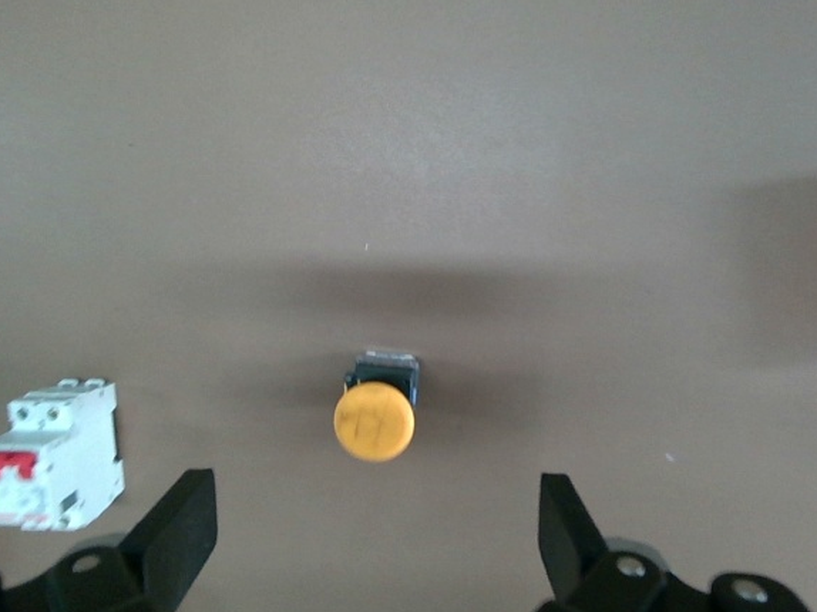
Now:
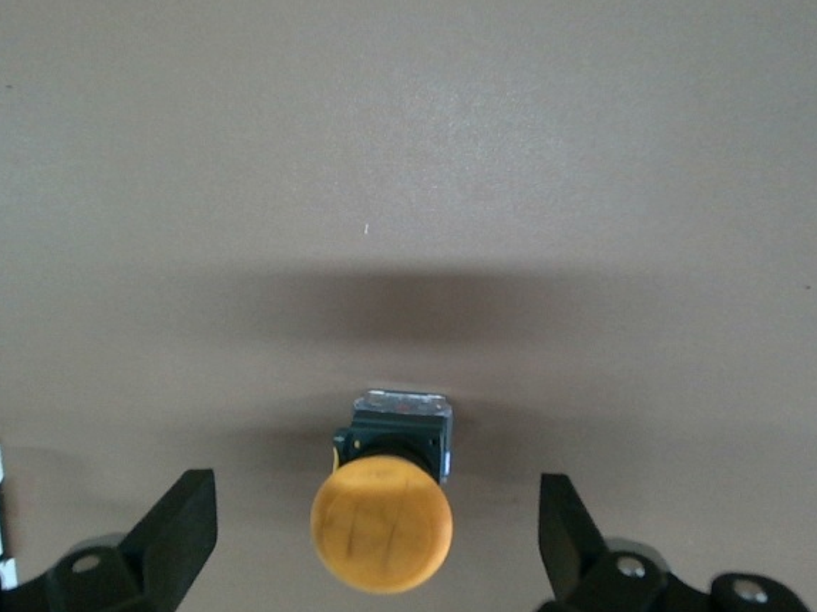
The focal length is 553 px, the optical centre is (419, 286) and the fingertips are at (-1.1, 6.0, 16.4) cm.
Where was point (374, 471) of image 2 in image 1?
[370, 390]
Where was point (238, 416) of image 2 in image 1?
[277, 367]
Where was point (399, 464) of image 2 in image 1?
[385, 387]
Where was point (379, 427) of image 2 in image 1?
[373, 372]
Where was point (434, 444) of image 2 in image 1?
[406, 383]
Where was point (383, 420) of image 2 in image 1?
[375, 368]
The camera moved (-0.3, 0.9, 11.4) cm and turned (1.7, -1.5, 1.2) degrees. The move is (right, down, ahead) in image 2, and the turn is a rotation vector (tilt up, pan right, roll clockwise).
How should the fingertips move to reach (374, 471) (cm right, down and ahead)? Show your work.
Same point in image 1: (370, 390)
Lens distortion: small
With the camera's turn undone = (370, 390) rotated by (-1.7, 1.5, -1.2) degrees = (387, 408)
Disparity in y = 408 - 471 = -63 px
Pixels from centre = 408 - 286 = 122 px
Depth = (focal length * move down - pixels from centre * move ahead) / disparity = (553 * 0.9 - 122 * 11.4) / (-63) = (497.7 - 1390.8) / (-63) = -893.1 / (-63) = 14.2 cm
Right of the camera = (x - centre x) * depth / focal length = (374 - 419) * 14.2 / 553 = -1.2 cm
Down from the camera = (y - centre y) * depth / focal length = (471 - 286) * 14.2 / 553 = 4.8 cm
From the fingertips = (right, down, depth) - fingertips = (-1.2, 4.8, 14.2) - (-1.1, 6.0, 16.4) = (-0.1, -1.2, -2.2) cm
Is that point where the fingertips would close? maybe
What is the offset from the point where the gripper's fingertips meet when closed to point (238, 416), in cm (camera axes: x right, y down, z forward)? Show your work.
Same point in image 1: (277, 367)
Lens distortion: small
With the camera's turn undone = (277, 367) rotated by (-1.7, 1.5, -1.2) degrees = (294, 386)
Disparity in x = 294 - 238 = 56 px
Pixels from centre = 294 - 419 = -125 px
Depth = (focal length * move right - pixels from centre * move ahead) / disparity = (553 * (-0.3) - (-125) * 11.4) / 56 = (-165.9 - (-1425)) / 56 = 1259.1 / 56 = 22.5 cm
Right of the camera = (x - centre x) * depth / focal length = (238 - 419) * 22.5 / 553 = -7.4 cm
Down from the camera = (y - centre y) * depth / focal length = (416 - 286) * 22.5 / 553 = 5.3 cm
From the fingertips = (right, down, depth) - fingertips = (-7.4, 5.3, 22.5) - (-1.1, 6.0, 16.4) = (-6.3, -0.7, 6.1) cm
Is that point where the fingertips would close? no
